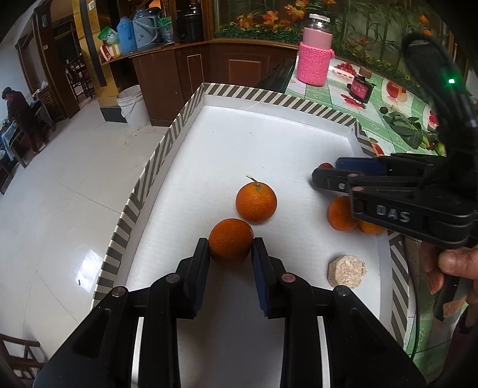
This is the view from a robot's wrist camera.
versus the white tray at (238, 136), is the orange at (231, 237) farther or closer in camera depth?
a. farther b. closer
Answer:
b
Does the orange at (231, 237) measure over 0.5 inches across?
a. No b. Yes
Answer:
b
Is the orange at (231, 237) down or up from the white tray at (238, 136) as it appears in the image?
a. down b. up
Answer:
a
